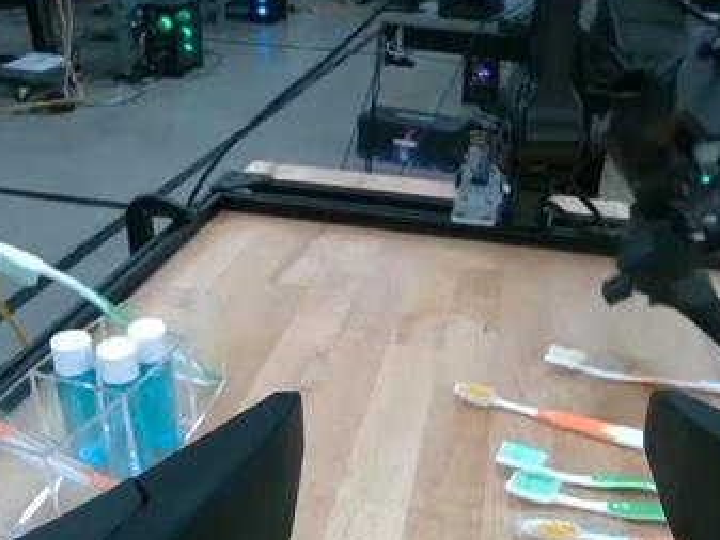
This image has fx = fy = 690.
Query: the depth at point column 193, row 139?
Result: About 359.5 centimeters from the camera.
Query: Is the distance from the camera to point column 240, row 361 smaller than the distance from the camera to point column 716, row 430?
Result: No.
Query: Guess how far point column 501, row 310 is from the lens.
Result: I'd say 64.9 centimeters.
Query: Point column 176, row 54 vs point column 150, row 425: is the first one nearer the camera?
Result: No.
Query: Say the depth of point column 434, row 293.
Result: Estimated at 67.7 centimeters.
